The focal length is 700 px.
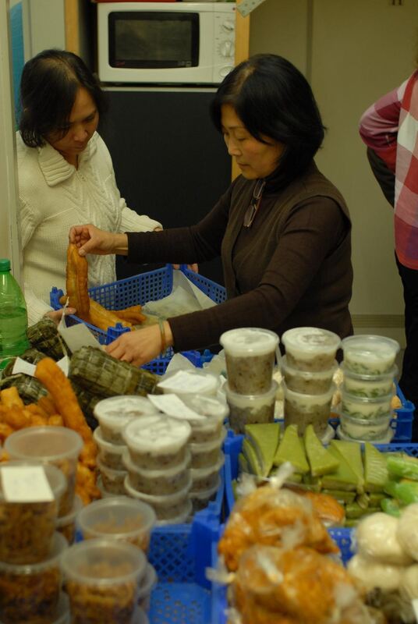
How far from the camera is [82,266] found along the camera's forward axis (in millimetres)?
2051

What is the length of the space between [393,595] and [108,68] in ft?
9.01

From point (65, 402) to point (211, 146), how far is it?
2.14 metres

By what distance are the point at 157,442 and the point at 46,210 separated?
1395 mm

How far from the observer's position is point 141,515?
1.02 m

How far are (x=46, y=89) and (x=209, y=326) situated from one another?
999mm

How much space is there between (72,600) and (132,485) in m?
0.23

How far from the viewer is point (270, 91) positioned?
5.65ft

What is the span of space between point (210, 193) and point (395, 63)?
1545 millimetres

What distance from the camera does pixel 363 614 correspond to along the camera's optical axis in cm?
86

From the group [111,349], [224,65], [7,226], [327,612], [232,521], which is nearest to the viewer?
[327,612]

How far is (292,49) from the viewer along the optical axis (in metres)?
4.01

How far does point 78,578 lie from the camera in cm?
89

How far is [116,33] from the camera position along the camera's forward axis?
3.16 m

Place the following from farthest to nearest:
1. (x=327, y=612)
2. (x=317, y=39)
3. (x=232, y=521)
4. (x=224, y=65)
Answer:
(x=317, y=39) → (x=224, y=65) → (x=232, y=521) → (x=327, y=612)

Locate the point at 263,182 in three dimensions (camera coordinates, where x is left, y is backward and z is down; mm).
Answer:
(-152, -1936, -358)

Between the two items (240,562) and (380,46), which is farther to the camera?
(380,46)

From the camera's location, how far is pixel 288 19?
3939mm

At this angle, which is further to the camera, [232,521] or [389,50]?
[389,50]

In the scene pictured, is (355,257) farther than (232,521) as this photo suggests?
Yes

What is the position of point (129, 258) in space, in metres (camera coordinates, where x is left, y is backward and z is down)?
(0.26, -2.26, -0.17)

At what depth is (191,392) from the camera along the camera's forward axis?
1248mm

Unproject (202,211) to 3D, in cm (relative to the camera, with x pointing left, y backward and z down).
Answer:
(3, -337, -48)
